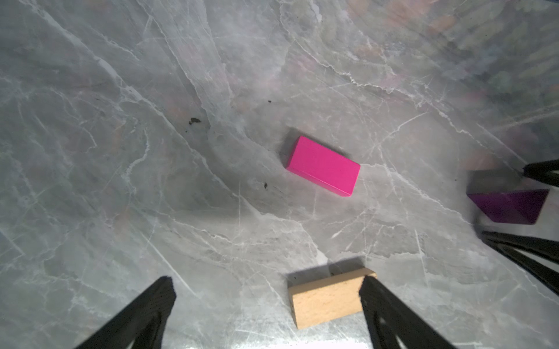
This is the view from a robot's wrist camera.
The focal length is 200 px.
[INFO] pre-approach gripper alignment for the magenta block at (315, 163): 1.4 inches right / 0.8 inches up
[INFO] viewer distance to the magenta block at (315, 163): 6.6 inches
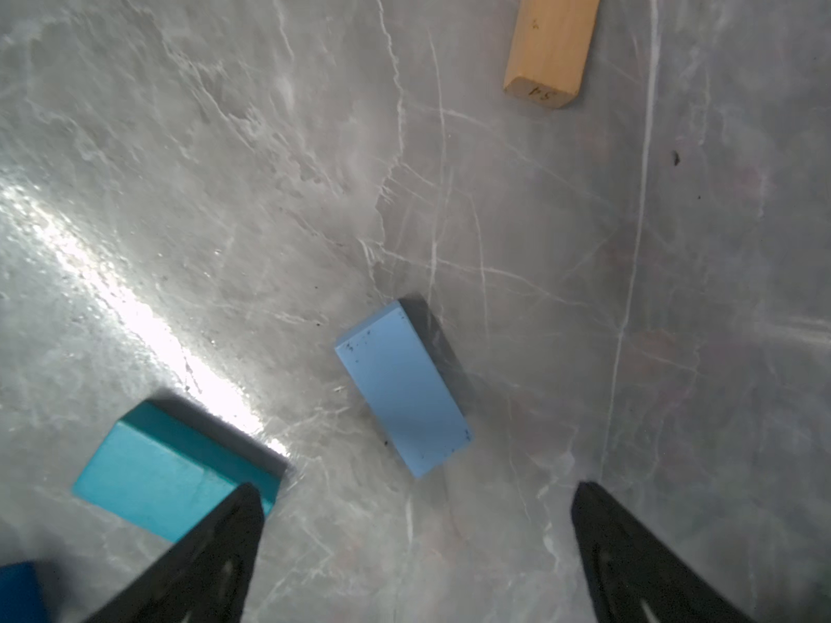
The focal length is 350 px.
[INFO] pre-approach gripper alignment for the light blue block at (387, 362): 0.3 inches left / 0.5 inches up
[INFO] viewer distance to the light blue block at (387, 362): 5.2 inches
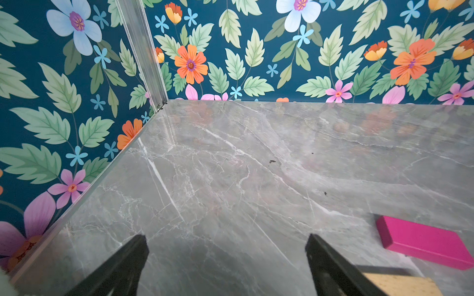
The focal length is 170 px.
[INFO] pre-approach gripper alignment for the magenta block: 7.0 inches right / 2.3 inches down
[INFO] viewer distance to the magenta block: 6.1 inches
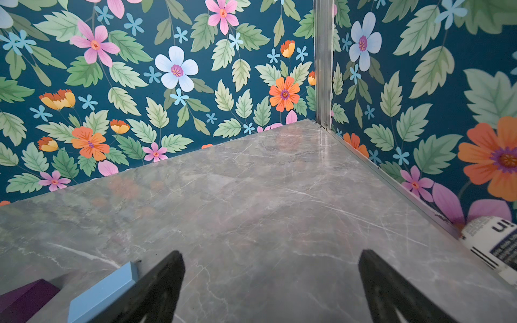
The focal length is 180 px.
[INFO] pre-approach gripper alignment for the blue block: 7.6 inches left / 5.3 inches down
[INFO] viewer distance to the blue block: 7.9 inches
